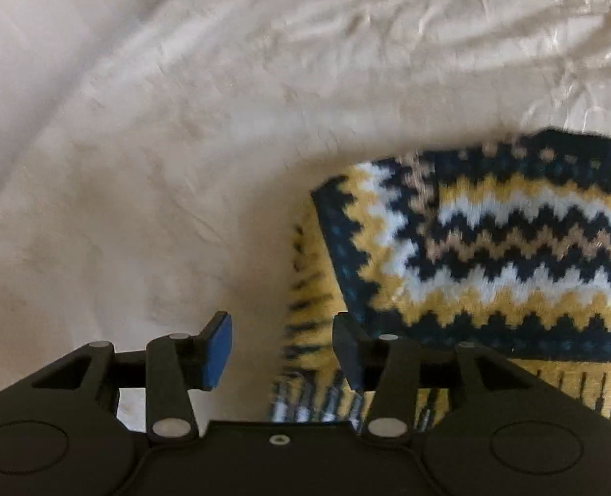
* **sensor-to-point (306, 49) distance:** 34.8 cm
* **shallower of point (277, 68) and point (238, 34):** point (277, 68)
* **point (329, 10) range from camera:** 37.3 cm
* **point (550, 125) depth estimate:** 22.7 cm
